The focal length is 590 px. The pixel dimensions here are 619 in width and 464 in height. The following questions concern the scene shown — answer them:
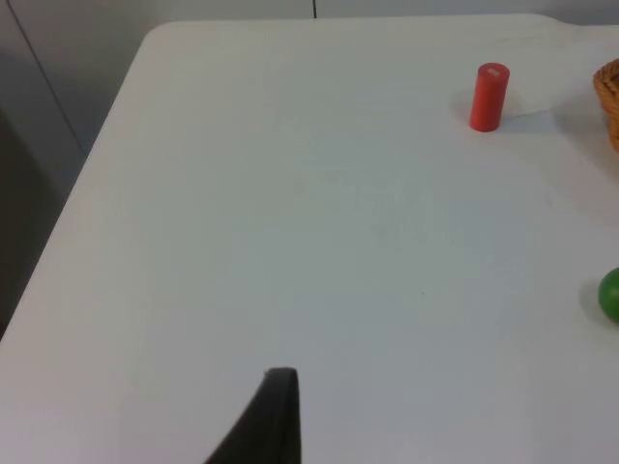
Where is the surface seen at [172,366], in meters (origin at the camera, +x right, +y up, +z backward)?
(-0.105, -0.093, -0.444)

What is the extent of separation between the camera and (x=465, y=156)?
578 millimetres

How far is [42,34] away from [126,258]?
48.1cm

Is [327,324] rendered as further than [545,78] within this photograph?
No

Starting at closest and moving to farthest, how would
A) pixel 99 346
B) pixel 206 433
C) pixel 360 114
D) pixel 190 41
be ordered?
pixel 206 433 < pixel 99 346 < pixel 360 114 < pixel 190 41

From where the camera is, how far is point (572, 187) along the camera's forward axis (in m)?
0.541

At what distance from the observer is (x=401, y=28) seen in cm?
73.7

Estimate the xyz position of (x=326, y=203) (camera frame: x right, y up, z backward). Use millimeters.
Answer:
(12, 36, -547)

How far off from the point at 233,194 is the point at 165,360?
179mm

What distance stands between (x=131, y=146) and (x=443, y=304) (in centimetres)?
36.0

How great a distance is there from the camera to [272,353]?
446 mm

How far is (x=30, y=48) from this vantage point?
0.848 meters

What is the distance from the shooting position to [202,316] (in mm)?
472

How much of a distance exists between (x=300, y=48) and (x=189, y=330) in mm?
406

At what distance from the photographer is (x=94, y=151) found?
0.616m

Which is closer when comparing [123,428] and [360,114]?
[123,428]

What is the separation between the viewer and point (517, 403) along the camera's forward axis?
41.0 centimetres

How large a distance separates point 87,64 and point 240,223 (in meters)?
0.475

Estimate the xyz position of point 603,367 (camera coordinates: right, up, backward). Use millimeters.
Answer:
(205, -89, -423)

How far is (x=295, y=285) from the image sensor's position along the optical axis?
48.6 cm

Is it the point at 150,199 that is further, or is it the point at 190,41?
the point at 190,41

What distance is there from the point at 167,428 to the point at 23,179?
810 mm

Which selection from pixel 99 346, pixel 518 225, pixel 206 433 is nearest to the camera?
pixel 206 433
